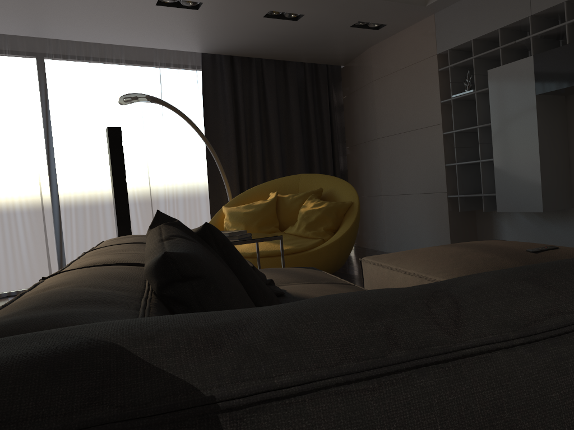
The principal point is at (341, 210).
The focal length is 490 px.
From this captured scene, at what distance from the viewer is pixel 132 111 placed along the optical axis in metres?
5.68

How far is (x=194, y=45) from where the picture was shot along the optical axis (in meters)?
5.34

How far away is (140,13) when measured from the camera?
4329mm

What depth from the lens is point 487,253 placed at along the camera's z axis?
2521 millimetres

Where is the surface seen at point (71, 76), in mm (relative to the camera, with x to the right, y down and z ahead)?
(-2895, -1437, 5294)

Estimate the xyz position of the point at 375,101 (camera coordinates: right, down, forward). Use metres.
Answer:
(0.42, -1.31, 5.96)

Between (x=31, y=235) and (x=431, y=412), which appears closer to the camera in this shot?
(x=431, y=412)

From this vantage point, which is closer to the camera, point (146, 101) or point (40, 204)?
point (146, 101)

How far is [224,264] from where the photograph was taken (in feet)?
3.88

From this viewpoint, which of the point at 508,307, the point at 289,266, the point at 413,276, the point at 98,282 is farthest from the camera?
the point at 289,266

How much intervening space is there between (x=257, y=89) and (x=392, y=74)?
5.64 feet

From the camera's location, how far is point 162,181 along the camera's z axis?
5822mm

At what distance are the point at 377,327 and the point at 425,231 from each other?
4967 mm

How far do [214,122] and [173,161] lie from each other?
0.70 meters

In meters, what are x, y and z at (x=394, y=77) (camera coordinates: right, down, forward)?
(0.61, -1.51, 5.61)

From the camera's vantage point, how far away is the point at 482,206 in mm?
5040

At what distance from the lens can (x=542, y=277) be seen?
0.62m

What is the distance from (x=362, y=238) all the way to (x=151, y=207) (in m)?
2.72

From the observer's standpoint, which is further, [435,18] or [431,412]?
[435,18]

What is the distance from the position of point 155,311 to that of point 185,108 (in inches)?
222

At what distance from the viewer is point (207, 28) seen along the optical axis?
4.86 metres

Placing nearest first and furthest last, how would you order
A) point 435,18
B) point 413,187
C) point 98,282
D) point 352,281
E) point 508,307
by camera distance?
point 508,307 < point 98,282 < point 352,281 < point 435,18 < point 413,187

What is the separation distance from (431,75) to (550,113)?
4.52ft
